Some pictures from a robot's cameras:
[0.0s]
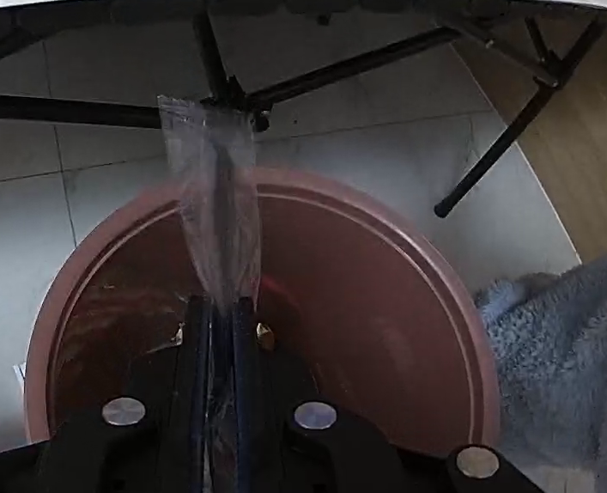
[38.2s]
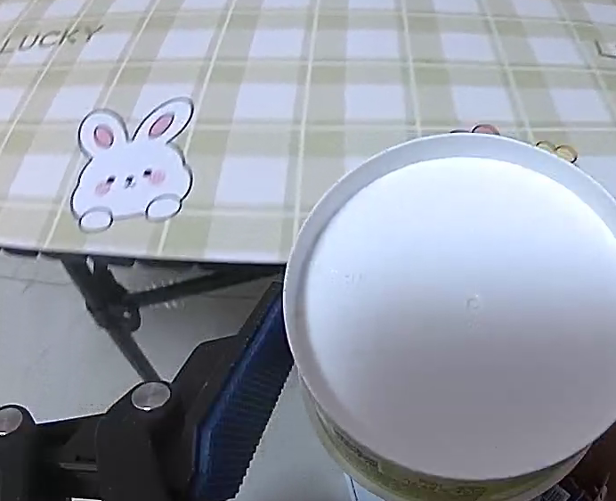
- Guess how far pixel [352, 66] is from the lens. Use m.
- 0.334 m.
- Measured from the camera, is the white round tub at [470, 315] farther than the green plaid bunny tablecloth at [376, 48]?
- Nope.
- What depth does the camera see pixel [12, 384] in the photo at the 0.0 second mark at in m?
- 0.502 m.
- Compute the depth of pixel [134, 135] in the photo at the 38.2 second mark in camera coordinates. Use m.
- 0.307 m.
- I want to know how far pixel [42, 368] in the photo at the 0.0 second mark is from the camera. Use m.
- 0.221 m.
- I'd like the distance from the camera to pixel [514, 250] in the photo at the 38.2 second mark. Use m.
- 0.105 m.
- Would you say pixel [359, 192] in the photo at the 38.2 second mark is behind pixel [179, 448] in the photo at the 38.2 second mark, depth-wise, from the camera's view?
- Yep.
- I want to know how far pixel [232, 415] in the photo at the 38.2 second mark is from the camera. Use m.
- 0.087 m.
